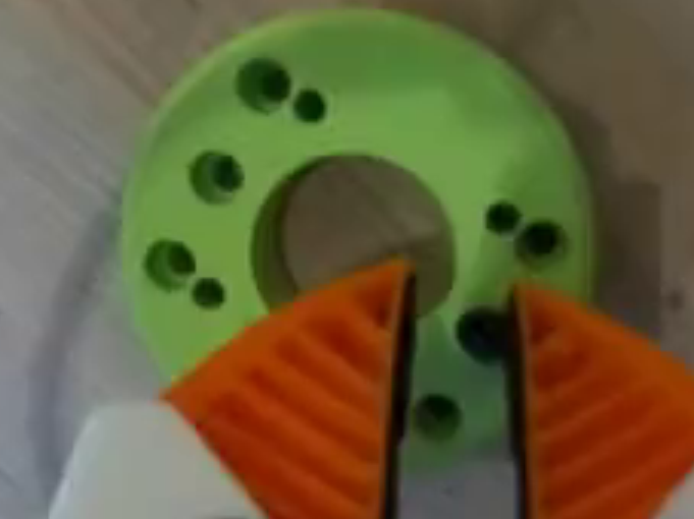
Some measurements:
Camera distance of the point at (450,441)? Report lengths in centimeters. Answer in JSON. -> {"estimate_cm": 20.8}
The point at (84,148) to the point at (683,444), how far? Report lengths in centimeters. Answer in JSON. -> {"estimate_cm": 13.2}
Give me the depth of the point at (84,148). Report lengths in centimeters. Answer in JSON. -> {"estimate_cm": 23.0}
